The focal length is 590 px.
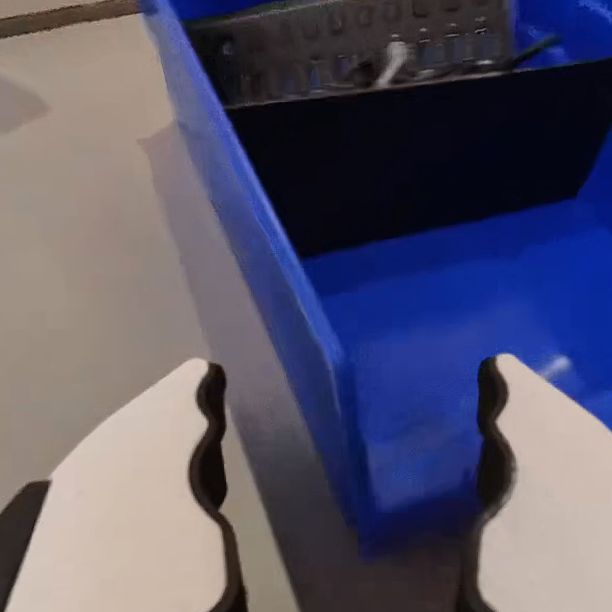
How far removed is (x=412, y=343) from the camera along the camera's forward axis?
0.247 meters

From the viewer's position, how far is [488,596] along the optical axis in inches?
2.55

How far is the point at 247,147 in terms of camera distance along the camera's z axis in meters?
0.237

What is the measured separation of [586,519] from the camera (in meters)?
0.075

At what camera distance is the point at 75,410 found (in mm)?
224
